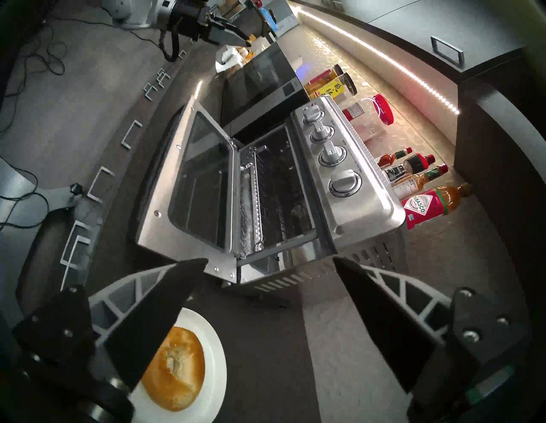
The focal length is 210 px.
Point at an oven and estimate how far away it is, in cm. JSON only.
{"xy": [268, 207], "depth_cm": 44.0}
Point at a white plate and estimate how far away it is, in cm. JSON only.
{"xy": [217, 379], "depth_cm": 28.1}
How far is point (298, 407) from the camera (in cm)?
42.4
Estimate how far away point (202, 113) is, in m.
0.482
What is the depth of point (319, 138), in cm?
39.8
